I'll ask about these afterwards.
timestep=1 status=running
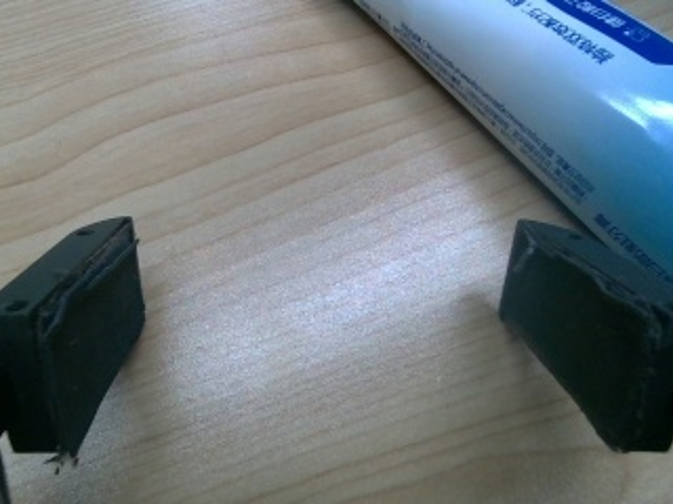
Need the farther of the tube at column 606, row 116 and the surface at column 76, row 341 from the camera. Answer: The tube at column 606, row 116
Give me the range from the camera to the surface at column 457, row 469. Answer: 9.4 cm
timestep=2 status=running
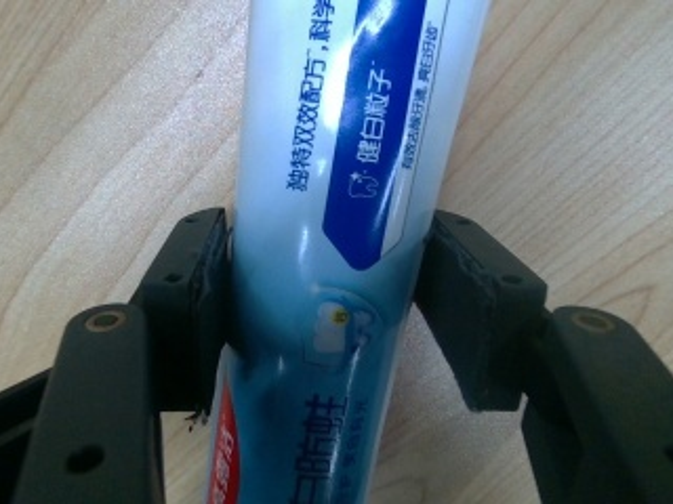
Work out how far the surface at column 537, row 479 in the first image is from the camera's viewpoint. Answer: 9.5 cm
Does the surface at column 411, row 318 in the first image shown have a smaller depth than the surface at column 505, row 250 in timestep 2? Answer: No
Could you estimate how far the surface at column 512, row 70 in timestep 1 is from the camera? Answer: 11.0 cm
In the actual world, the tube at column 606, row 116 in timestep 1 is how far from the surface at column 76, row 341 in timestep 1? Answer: 11.0 cm
